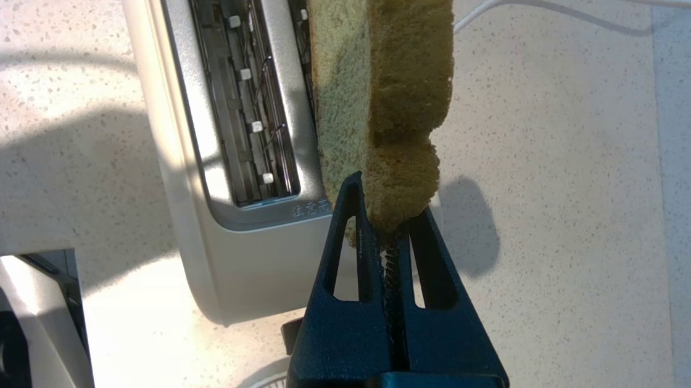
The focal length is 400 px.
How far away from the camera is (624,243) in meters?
0.43

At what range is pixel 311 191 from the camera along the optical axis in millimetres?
183

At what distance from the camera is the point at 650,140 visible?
447mm

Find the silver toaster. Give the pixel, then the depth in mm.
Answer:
[234, 246], 169 mm

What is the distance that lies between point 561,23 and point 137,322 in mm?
485

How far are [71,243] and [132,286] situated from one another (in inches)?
2.13

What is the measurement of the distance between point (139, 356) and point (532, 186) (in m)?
0.39

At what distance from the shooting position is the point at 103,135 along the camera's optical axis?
1.001ft

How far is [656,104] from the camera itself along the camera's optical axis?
17.70 inches

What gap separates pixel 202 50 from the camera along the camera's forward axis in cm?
17.5

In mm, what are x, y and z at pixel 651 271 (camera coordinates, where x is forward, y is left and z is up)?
(444, -340, -86)

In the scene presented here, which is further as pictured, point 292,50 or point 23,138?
point 23,138

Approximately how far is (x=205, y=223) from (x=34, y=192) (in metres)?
0.21

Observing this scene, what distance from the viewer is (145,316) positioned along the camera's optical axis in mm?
309

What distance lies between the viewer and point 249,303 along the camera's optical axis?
174 mm

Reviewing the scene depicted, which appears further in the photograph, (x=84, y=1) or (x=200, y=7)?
(x=84, y=1)

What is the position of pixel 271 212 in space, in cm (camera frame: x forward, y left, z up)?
(17.8, 3.3, -0.8)

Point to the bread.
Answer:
(384,74)

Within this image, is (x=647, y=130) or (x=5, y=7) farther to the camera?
(x=647, y=130)
